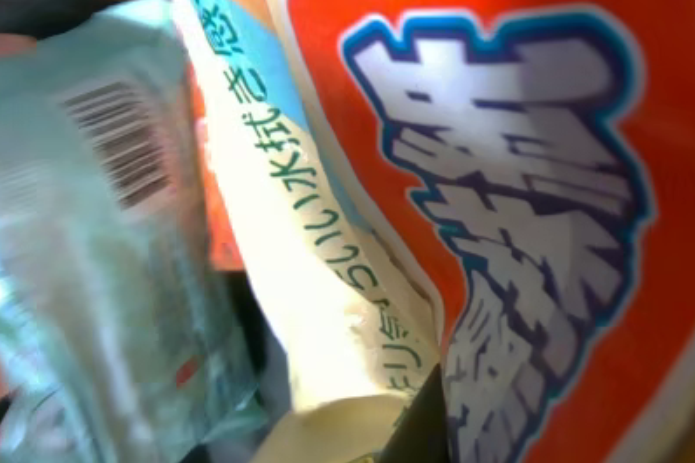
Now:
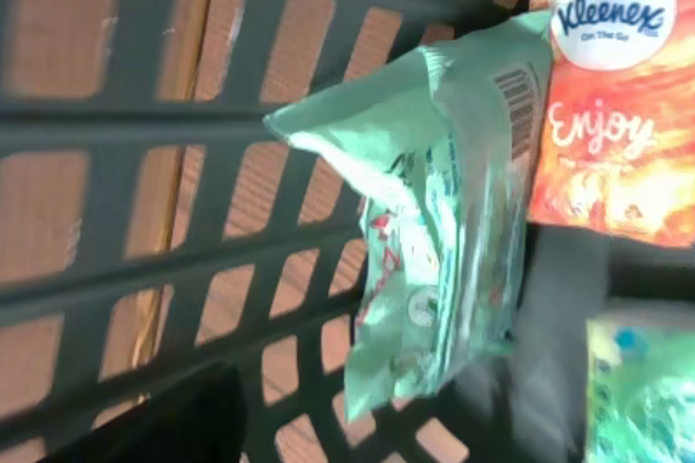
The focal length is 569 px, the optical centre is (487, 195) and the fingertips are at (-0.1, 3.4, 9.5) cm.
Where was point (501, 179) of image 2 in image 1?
[113, 235]
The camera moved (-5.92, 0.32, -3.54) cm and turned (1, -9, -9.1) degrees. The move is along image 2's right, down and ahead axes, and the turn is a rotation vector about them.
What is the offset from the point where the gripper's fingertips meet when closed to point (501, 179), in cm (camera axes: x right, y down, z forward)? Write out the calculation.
Match in image 1: (113, 235)
Lens distortion: small
With the camera's turn undone = (113, 235) rotated by (-1, 9, 9.1) degrees = (227, 193)
Parallax in x = 227 - 501 = -274 px
Pixels from centre = 227 - 487 = -260 px
Depth = (focal length × move right - pixels from centre × move ahead) / parallax = (569 × (-5.92) - (-260) × (-3.54)) / (-274) = (-3368.48 - 920.4) / (-274) = -4288.88 / (-274) = 15.7 cm
Right of the camera = (x - centre x) × depth / focal length = (501 - 487) × 15.7 / 569 = 0.4 cm
Down from the camera = (y - centre y) × depth / focal length = (179 - 195) × 15.7 / 569 = -0.4 cm
Offset = (right, down, depth) - fingertips = (0.4, -0.4, 15.7) - (-0.1, 3.4, 9.5) = (0.5, -3.8, 6.2) cm
Would closing now pinch that exact spot? no
